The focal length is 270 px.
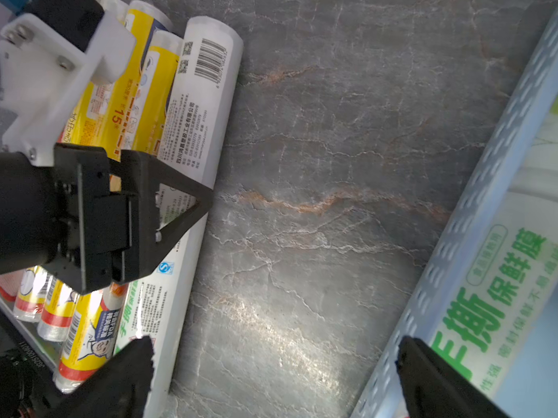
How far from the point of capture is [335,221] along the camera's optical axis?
0.21 m

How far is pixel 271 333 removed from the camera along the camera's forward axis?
0.704 feet

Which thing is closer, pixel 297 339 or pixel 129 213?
pixel 129 213

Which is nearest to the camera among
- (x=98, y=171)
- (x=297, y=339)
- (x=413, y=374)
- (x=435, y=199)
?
(x=413, y=374)

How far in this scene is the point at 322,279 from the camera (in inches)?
8.09

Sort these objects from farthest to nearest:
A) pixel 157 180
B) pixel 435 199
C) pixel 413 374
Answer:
pixel 435 199 > pixel 157 180 > pixel 413 374

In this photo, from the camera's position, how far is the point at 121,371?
0.08 m

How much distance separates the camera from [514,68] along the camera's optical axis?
0.18m

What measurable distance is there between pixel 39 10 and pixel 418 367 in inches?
8.16

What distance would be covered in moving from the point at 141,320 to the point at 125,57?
0.573ft

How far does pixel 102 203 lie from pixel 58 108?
1.98 inches

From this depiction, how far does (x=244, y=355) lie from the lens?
0.724 feet

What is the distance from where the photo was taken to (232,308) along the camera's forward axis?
22.7cm

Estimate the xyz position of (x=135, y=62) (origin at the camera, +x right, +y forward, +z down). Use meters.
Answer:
(-0.124, 0.226, -0.118)

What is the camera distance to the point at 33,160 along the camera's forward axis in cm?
12.4

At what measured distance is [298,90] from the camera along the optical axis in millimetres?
224

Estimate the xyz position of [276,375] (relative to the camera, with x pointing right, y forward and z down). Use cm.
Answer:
(-0.2, 21.1, 12.2)

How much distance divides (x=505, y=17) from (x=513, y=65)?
0.03 metres

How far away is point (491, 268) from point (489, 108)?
108mm

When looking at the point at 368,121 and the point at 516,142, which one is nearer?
the point at 516,142

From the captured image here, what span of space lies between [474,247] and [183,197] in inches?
6.85

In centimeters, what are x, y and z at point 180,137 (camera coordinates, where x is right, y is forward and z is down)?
(-7.7, 20.6, -5.3)

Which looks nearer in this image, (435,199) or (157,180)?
(157,180)
